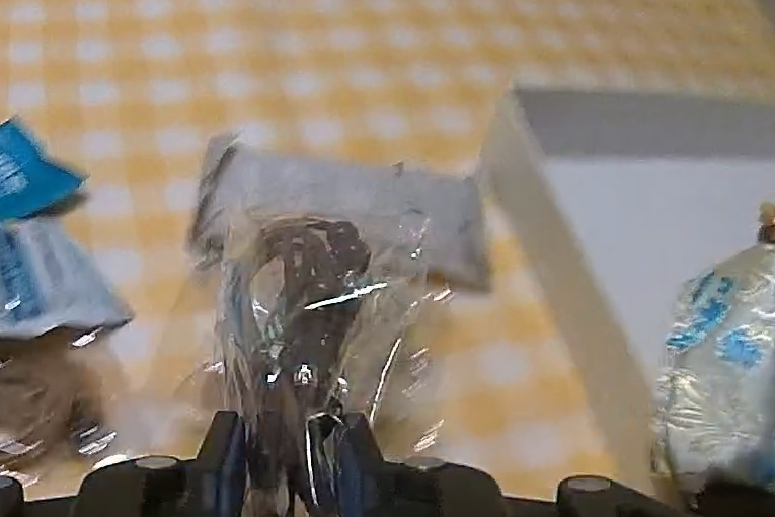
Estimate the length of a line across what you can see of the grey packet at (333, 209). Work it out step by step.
Actual size ≈ 13.5 cm
Edges: (198, 194), (483, 226)
Size in the image = sqrt((483 - 198)^2 + (226 - 194)^2) = 287 px
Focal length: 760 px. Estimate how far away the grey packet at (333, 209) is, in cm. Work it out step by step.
Distance from the camera = focal length * actual size / size in the image = 760 * 13.5 / 287 = 35.7 cm
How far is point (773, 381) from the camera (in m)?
0.133
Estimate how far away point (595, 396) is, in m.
0.308
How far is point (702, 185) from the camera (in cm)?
42.3
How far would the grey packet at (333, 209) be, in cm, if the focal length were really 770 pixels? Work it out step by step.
Distance from the camera = focal length * actual size / size in the image = 770 * 13.5 / 287 = 36.2 cm
